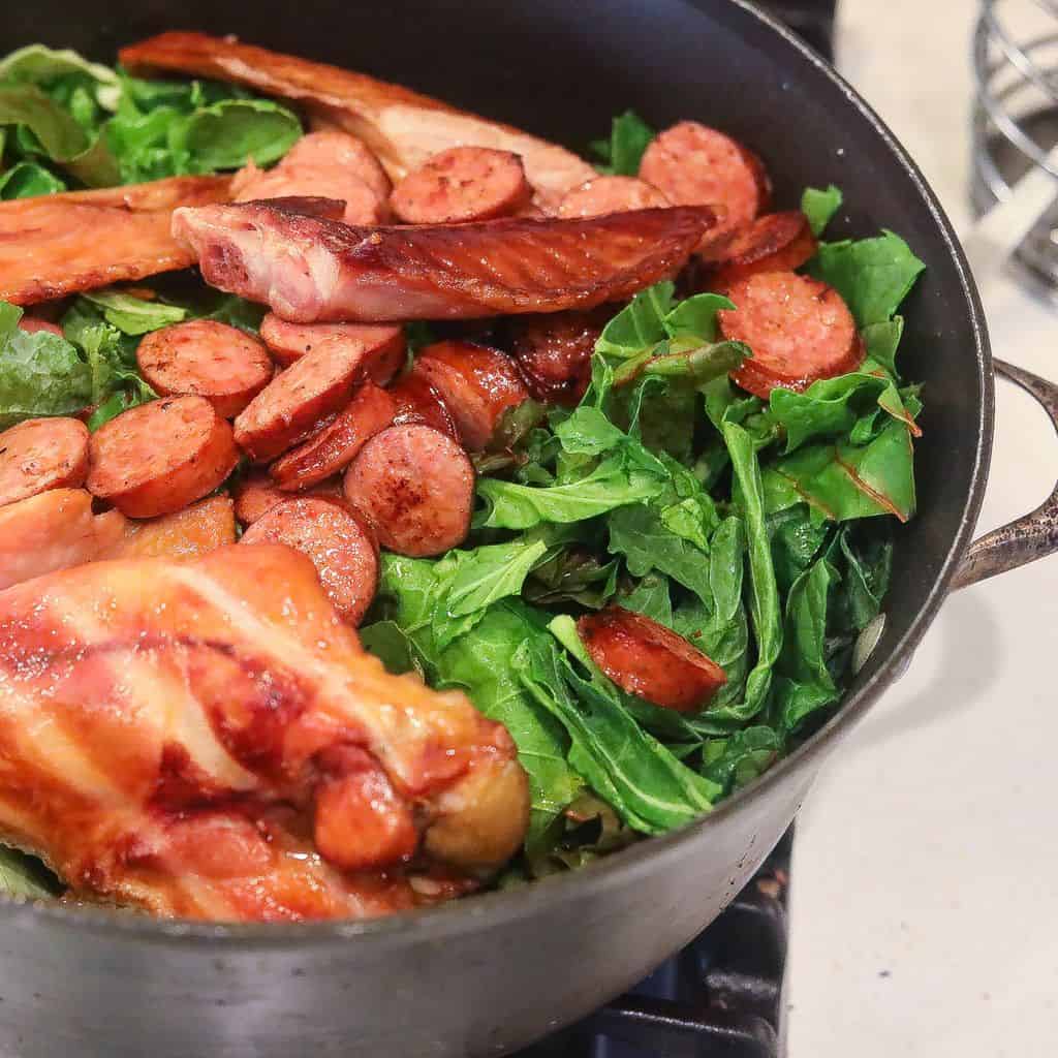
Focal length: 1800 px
Q1. How far apart are the sliced sausage located at (161, 456) and the smoked pork rib located at (431, 262) in real space, point to point in cm? No need to be exact. Digits only.
A1. 8

Q2. How wide do my fingers need to spread to hold the sliced sausage located at (161, 456) in cm? No need to be exact. Digits only.
A2. 3

Q3. How far off is the collard green leaf located at (848, 477) from the leafy green located at (869, 274) in cm? No need to be exact. Digits only.
A3. 6

